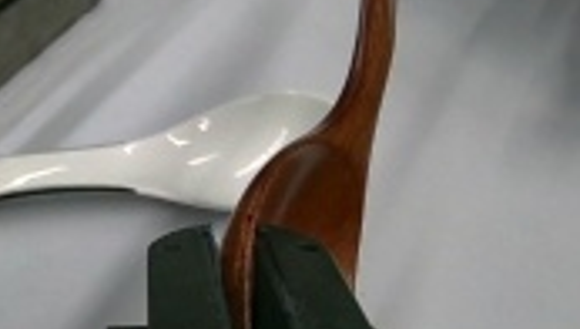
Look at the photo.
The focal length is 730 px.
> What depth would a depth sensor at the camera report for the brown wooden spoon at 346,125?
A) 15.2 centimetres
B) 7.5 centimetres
A
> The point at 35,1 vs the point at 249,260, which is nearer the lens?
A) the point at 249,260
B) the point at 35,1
A
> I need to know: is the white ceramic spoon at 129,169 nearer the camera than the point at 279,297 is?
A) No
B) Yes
A
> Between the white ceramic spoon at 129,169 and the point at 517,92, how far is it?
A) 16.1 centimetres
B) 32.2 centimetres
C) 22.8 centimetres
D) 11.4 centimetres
A
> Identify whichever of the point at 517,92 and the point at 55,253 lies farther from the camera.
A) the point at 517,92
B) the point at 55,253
A
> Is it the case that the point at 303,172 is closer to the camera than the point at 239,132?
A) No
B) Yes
B
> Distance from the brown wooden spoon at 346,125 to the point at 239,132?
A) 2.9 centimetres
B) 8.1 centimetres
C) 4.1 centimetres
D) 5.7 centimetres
B
